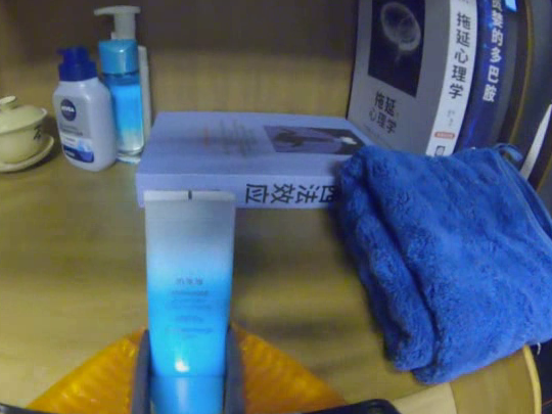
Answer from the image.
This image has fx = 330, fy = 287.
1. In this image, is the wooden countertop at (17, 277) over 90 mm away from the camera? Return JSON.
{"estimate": true}
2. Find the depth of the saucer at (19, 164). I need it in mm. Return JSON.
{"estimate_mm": 267}
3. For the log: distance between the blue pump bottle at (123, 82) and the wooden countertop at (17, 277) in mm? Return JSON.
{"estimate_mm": 218}
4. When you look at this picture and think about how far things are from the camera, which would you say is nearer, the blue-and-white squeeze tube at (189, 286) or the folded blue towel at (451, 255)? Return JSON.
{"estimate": "blue-and-white squeeze tube"}
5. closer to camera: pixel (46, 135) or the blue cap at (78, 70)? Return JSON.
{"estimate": "blue cap at (78, 70)"}
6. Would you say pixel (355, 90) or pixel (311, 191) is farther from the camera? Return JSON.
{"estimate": "pixel (355, 90)"}
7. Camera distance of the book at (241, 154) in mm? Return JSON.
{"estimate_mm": 285}
